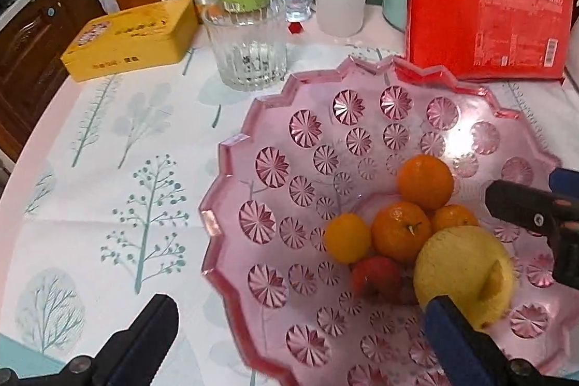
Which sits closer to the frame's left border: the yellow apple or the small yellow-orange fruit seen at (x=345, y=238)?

the small yellow-orange fruit

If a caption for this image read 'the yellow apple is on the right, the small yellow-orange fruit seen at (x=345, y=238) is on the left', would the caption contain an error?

no

